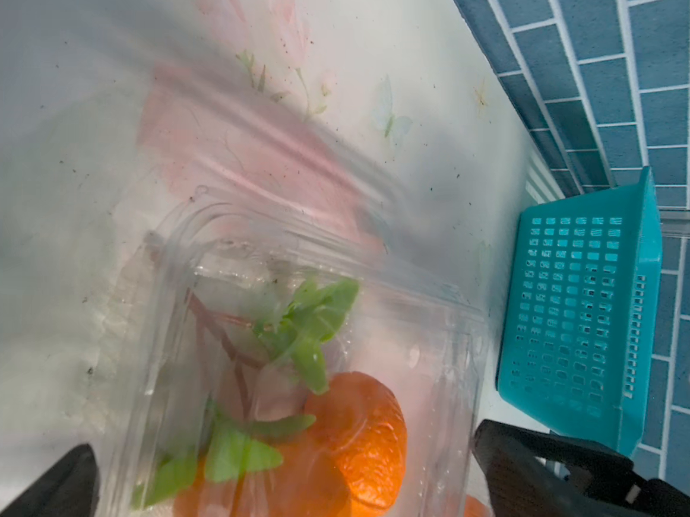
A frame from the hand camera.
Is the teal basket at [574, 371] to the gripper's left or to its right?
Right.

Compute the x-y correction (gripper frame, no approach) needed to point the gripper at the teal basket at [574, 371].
Right: 25.5 centimeters / down: 19.0 centimeters.

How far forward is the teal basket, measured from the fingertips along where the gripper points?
20.2 centimeters.

